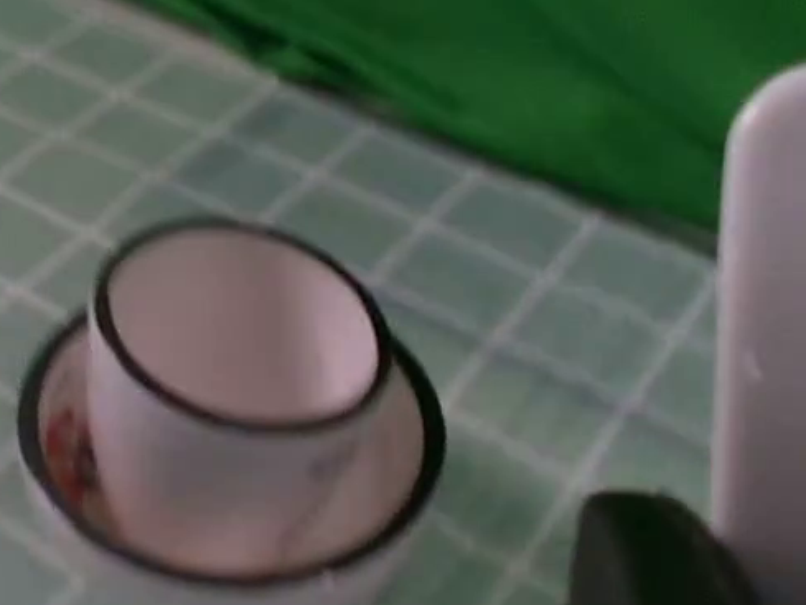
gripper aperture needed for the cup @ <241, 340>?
That'd be about 74 mm.
